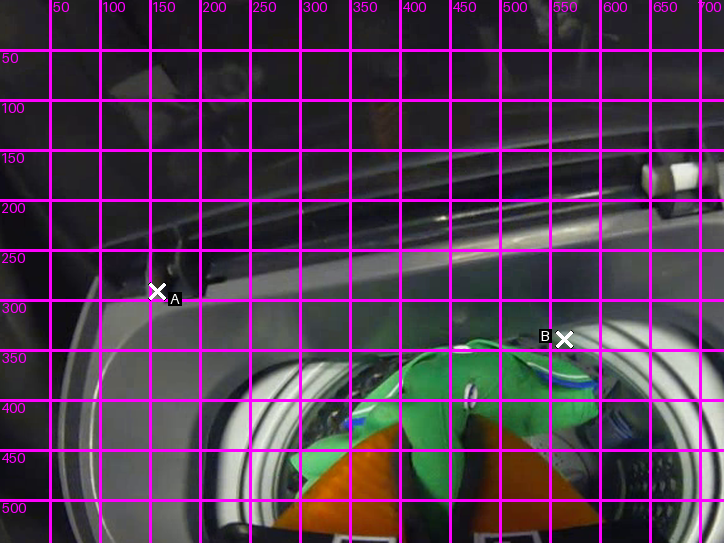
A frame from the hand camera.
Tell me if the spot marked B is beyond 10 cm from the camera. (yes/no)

yes

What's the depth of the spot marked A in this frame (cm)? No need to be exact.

It's roughly 15 cm from the lens.

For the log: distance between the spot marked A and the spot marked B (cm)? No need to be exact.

That's roughly 18 cm.

